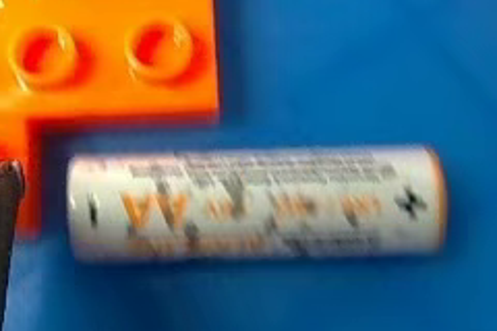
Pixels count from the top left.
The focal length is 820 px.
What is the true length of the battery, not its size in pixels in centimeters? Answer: 5.0
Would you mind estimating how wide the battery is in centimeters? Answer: 1.5
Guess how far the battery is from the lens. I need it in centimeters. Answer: 10.7
